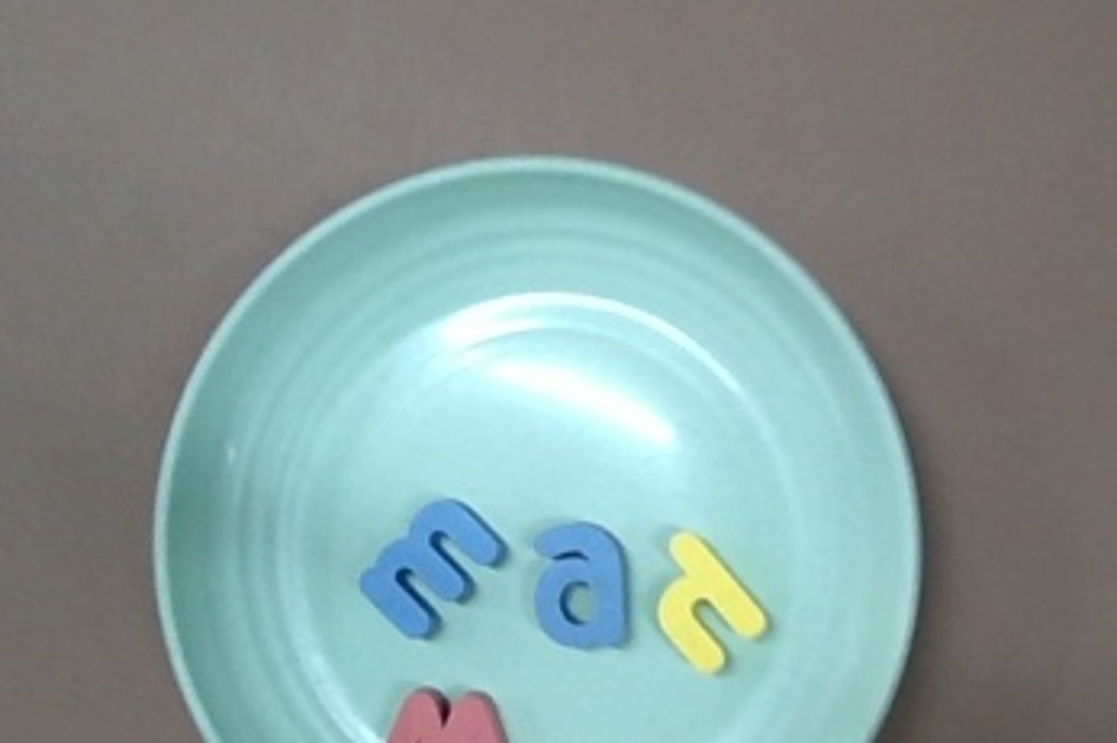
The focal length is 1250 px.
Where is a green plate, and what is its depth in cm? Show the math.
Location: (590, 342)
Edges: (156, 548), (922, 548)
Span in pixels = 922 - 156 = 766 px
Physical span: about 20.0 cm
Distance = focal length * physical span / span in pixels = 1250 * 20.0 / 766 = 32.6 cm
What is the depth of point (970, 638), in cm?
33.3
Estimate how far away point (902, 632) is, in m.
0.306
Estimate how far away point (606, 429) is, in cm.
34.0
